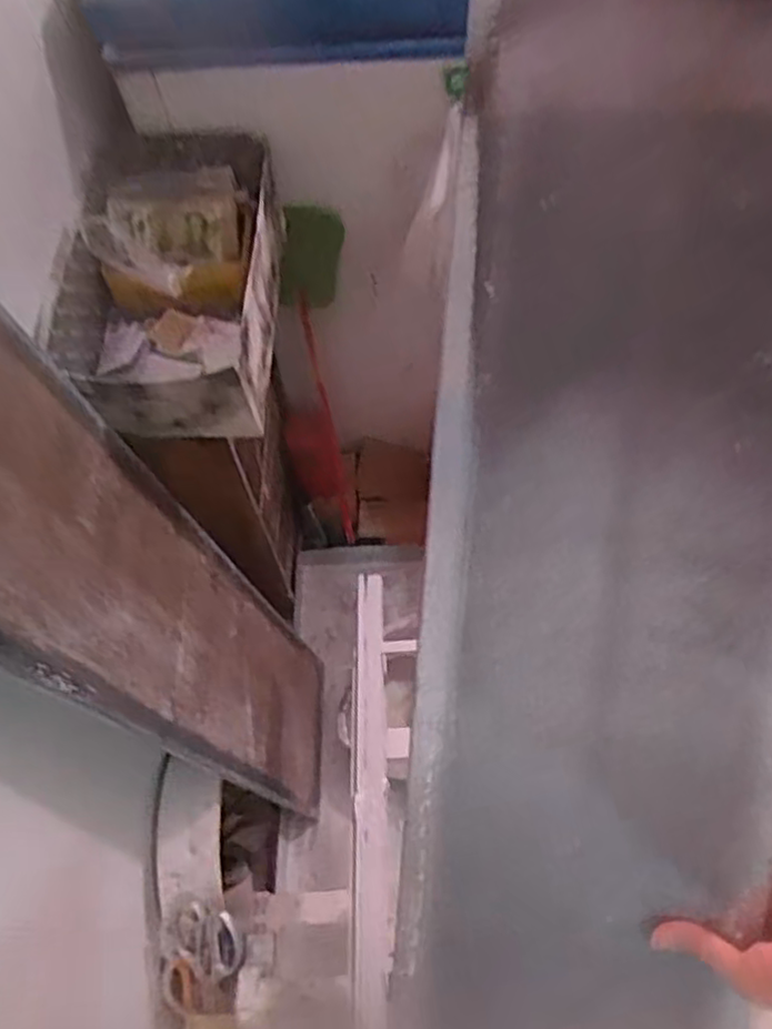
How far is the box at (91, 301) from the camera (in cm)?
81.5
